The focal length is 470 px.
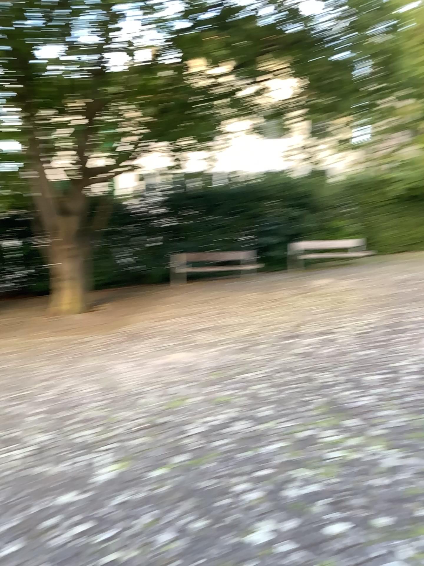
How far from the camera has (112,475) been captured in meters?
2.62

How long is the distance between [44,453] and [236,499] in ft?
4.48

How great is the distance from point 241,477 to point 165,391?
1.59 meters

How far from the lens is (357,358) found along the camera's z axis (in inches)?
171

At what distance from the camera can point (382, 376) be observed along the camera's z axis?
3.83m

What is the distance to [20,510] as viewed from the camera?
235 cm

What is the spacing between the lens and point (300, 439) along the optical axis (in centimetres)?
284

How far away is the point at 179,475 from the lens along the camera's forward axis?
257 centimetres

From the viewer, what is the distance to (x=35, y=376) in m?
4.74

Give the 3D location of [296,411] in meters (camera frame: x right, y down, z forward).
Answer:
(0.60, 0.94, 3.30)

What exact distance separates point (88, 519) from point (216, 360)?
2.67 metres

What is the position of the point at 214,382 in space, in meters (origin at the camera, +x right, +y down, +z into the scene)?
(0.03, 0.92, 4.09)

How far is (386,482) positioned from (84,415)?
2.21 m

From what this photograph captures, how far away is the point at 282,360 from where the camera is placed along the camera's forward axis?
4.56 meters

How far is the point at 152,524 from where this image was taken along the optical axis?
214 cm

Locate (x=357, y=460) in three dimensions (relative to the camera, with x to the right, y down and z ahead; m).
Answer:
(0.80, 0.99, 2.55)
